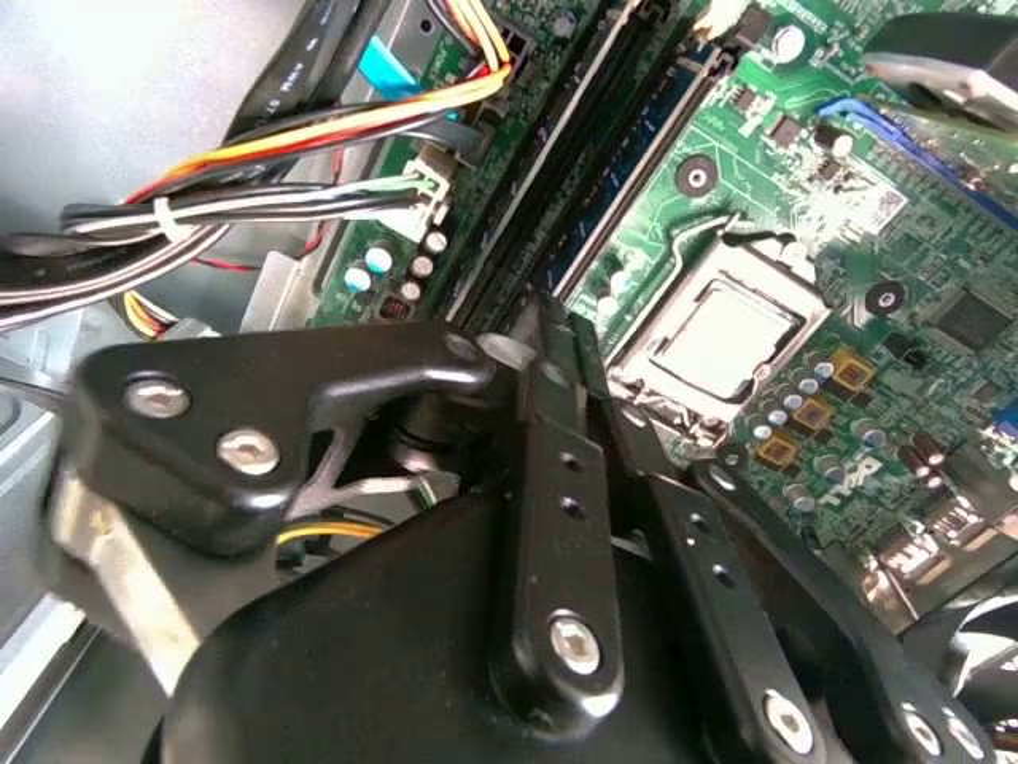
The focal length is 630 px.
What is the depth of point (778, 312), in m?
0.196
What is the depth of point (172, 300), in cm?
21.8
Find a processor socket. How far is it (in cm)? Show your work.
Location: (729, 322)
Edges: (656, 400), (785, 263)
Apparent span = √((785 - 656)² + (400 - 263)²) = 188 px
True span ≈ 5.9 cm
Distance = focal length × true span / apparent span = 630 × 5.9 / 188 = 19.8 cm
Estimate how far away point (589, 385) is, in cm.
13.5
